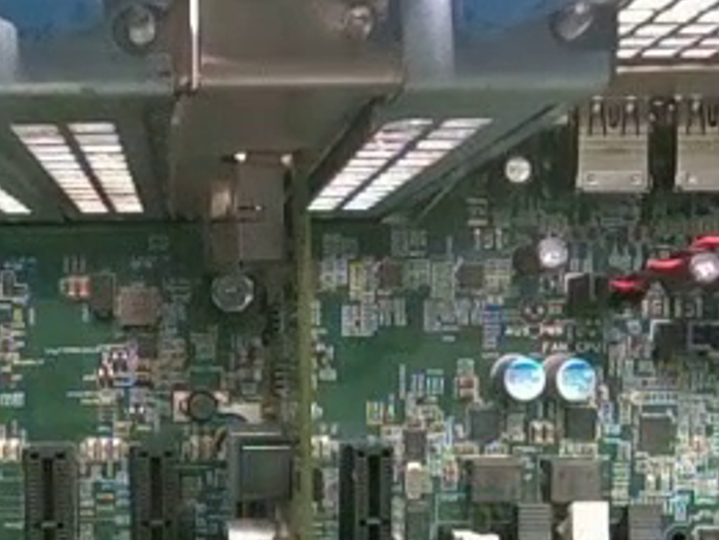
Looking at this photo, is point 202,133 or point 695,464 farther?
point 695,464

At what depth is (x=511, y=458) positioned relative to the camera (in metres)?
0.218

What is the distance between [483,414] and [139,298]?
0.071 meters

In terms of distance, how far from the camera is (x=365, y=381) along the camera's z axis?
0.215 metres

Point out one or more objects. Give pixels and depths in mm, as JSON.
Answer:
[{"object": "green motherboard", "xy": [111, 351], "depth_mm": 208}]

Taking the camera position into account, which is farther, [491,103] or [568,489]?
[568,489]

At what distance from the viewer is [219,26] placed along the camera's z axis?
0.105m

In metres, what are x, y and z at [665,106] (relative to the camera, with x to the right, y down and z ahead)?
(0.054, -0.029, 0.212)

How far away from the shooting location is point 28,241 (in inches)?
8.15

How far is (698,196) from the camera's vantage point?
0.740 ft

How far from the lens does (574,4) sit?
108mm

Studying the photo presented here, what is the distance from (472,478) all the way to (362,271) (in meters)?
0.046

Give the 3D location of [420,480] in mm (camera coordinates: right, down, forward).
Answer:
(12, 41, 214)

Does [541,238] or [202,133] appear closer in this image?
[202,133]

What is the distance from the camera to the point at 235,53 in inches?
4.13

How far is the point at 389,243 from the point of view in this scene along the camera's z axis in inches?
8.57

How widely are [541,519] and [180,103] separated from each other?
121mm

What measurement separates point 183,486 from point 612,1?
0.431 ft
